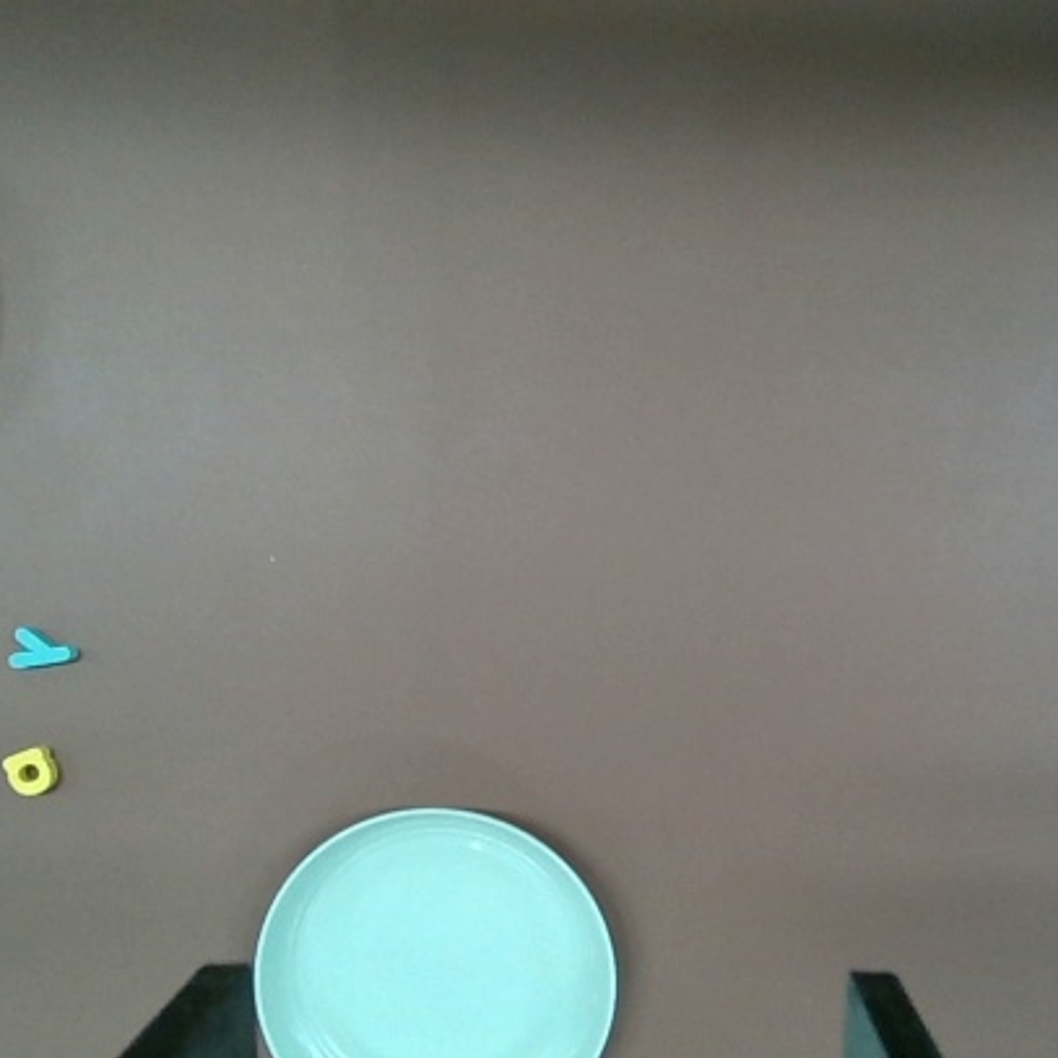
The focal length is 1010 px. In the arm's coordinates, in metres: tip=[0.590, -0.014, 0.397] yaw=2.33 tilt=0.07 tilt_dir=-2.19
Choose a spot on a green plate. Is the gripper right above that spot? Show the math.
Green plate: pixel (432, 981)
Spot straight below the gripper: (608, 700)
Error right in the picture: about -0.103 m
Error up in the picture: about -0.158 m
Picture right, in the arm's axes = (cos(yaw), sin(yaw)) = (cos(2.33), sin(2.33)) = (-0.688, 0.725)
Picture up, in the arm's axes = (-sin(yaw), cos(yaw)) = (-0.725, -0.688)
Move = error right * picture right + error up * picture up = -0.103 * (-0.688, 0.725) + (-0.158) * (-0.725, -0.688) = (0.185, 0.034) m
New position = tip + move = (0.590, -0.014) + (0.185, 0.034) = (0.775, 0.020) m
Length of the move = sqrt(0.185^2 + 0.034^2) = 0.188 m
Lined up (within 0.02 m)? 0.188 >= 0.02, so no
